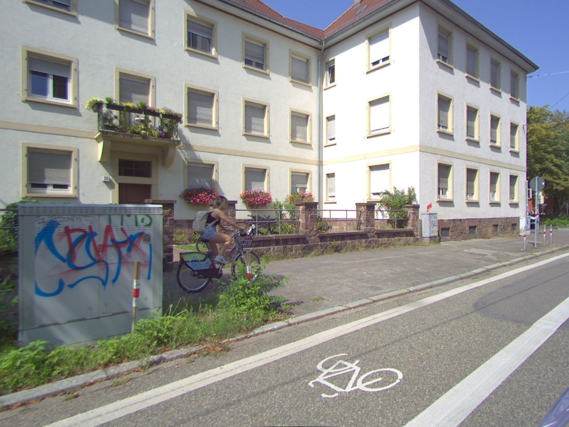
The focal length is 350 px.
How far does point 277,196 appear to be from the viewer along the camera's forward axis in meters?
17.5

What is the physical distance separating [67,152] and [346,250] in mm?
10090

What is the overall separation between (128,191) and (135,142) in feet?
5.90

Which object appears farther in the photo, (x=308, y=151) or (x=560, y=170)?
(x=560, y=170)

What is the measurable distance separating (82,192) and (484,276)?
12.8m

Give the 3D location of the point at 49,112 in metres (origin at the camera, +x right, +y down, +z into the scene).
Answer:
(-7.78, -3.22, 11.98)

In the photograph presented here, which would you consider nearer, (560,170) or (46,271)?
(46,271)

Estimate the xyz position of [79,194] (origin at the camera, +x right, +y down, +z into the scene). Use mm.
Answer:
(-7090, -623, 12517)

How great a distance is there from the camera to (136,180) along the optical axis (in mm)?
13605

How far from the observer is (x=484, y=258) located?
35.5 feet

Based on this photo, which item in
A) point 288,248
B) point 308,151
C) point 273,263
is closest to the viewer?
point 273,263

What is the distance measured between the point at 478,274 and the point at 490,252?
3.80 meters

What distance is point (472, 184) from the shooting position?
692 inches

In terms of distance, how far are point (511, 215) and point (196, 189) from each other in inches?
695

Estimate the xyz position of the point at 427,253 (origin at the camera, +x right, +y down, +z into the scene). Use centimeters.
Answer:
(480, 129, 1161)

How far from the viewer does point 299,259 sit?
10123 mm

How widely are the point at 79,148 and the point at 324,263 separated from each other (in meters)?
9.41

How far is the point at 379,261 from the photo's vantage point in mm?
9882

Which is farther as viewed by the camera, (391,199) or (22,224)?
(391,199)

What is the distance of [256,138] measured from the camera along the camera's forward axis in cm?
1675

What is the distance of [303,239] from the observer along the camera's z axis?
424 inches

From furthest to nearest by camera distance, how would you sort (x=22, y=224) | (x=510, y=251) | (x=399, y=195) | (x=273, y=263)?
(x=399, y=195), (x=510, y=251), (x=273, y=263), (x=22, y=224)

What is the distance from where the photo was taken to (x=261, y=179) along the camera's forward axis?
56.3ft
